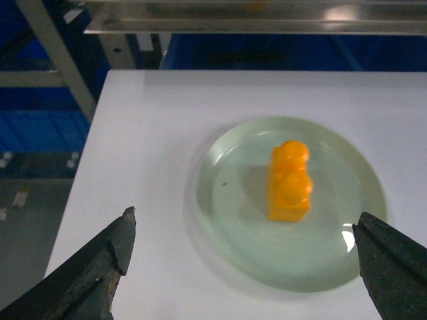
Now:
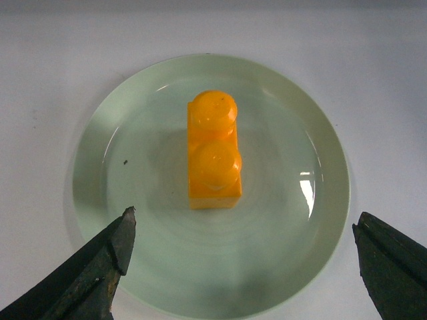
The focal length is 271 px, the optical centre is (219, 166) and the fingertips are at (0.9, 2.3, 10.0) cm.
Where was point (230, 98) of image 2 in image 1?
[305, 146]
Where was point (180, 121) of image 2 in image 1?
[262, 160]
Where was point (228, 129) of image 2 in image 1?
[301, 166]
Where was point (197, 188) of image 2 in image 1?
[280, 201]
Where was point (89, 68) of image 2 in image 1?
[201, 120]
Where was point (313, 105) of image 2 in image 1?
[360, 156]
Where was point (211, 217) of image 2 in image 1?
[283, 227]
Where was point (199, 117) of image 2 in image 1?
[284, 156]
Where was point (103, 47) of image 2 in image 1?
[210, 107]
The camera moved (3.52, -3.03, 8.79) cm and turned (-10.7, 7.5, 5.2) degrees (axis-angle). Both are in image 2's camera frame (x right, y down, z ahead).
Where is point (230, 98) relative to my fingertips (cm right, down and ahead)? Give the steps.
In image 1: (305, 146)
Lens distortion: small
With the camera's turn undone = (305, 146) rotated by (10.7, -7.5, -5.2) degrees = (265, 89)
Disparity in x = 265 - 230 = 35 px
Pixels from centre = 265 - 219 = 46 px
Depth = (focal length × move right - pixels from centre × move ahead) / disparity = (271 × 3.52 - 46 × 8.79) / 35 = (953.92 - 404.34) / 35 = 549.58 / 35 = 15.7 cm
Right of the camera = (x - centre x) × depth / focal length = (230 - 219) × 15.7 / 271 = 0.6 cm
Down from the camera = (y - centre y) × depth / focal length = (98 - 166) × 15.7 / 271 = -3.9 cm
From the fingertips = (right, down, depth) - fingertips = (0.6, -3.9, 15.7) - (0.9, 2.3, 10.0) = (-0.3, -6.2, 5.7) cm
Between the fingers? no
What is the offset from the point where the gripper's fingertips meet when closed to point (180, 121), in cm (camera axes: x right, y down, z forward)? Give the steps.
In image 1: (262, 160)
Lens distortion: small
With the camera's turn undone = (262, 160) rotated by (10.7, -7.5, -5.2) degrees = (224, 107)
Disparity in x = 224 - 180 = 44 px
Pixels from centre = 224 - 219 = 5 px
Depth = (focal length × move right - pixels from centre × move ahead) / disparity = (271 × 3.52 - 5 × 8.79) / 44 = (953.92 - 43.95) / 44 = 909.97 / 44 = 20.7 cm
Right of the camera = (x - centre x) × depth / focal length = (180 - 219) × 20.7 / 271 = -3.0 cm
Down from the camera = (y - centre y) × depth / focal length = (121 - 166) × 20.7 / 271 = -3.4 cm
From the fingertips = (right, down, depth) - fingertips = (-3.0, -3.4, 20.7) - (0.9, 2.3, 10.0) = (-3.9, -5.7, 10.7) cm
Between the fingers? no
